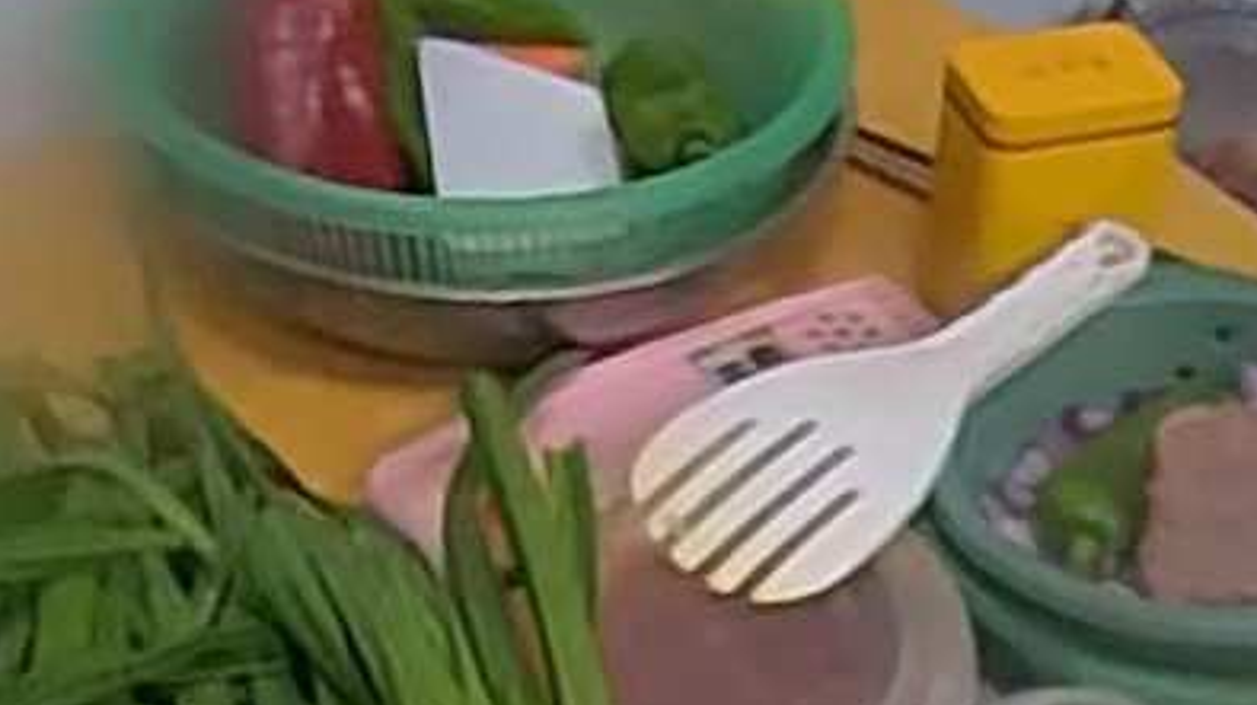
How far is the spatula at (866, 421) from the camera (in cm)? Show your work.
Opposite edges: (636, 515), (1152, 259)
Actual size ≈ 21.7 cm
Size in the image = √((1152 − 636)² + (515 − 259)²) = 576 px
Focal length ≈ 2240 px
Depth = focal length × actual size / size in the image = 2240 × 21.7 / 576 = 84.4 cm
